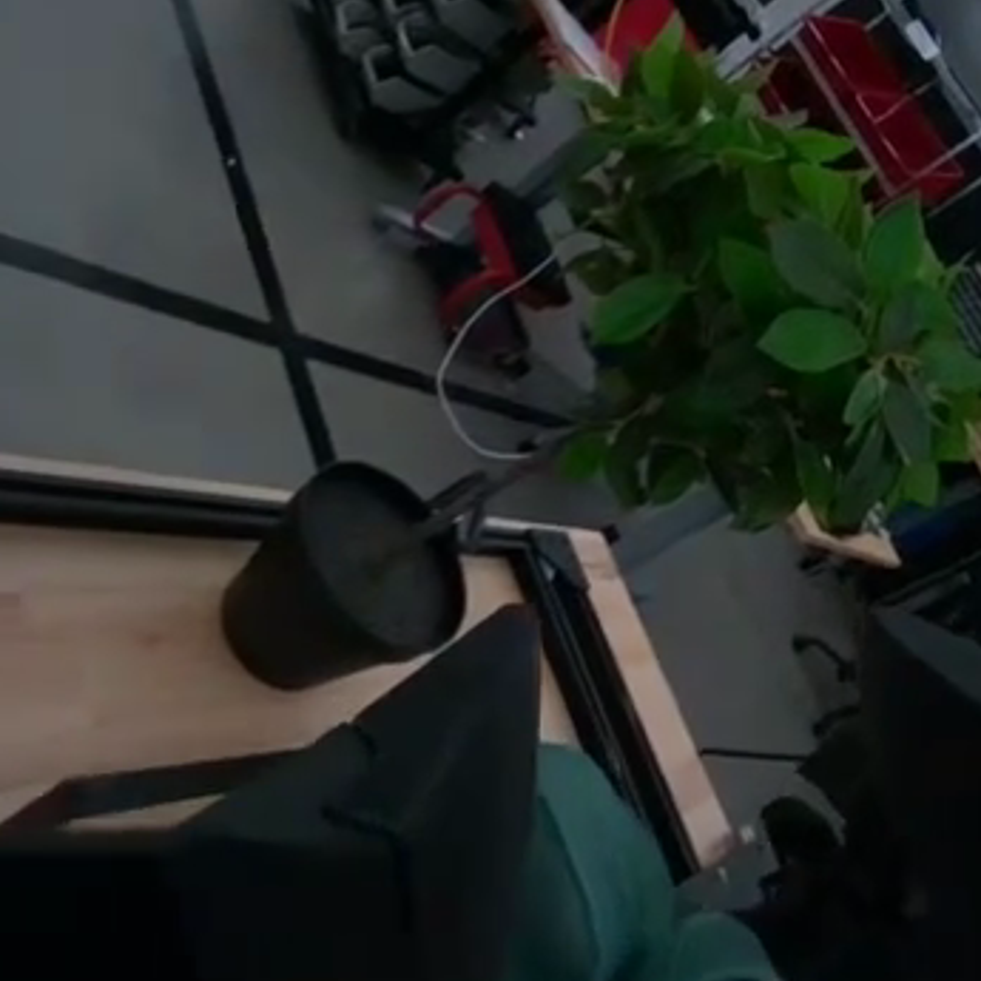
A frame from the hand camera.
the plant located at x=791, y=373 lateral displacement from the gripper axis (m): 0.056 right
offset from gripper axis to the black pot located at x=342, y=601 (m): 0.154 left / 0.158 down
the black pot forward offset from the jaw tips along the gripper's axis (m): 0.332
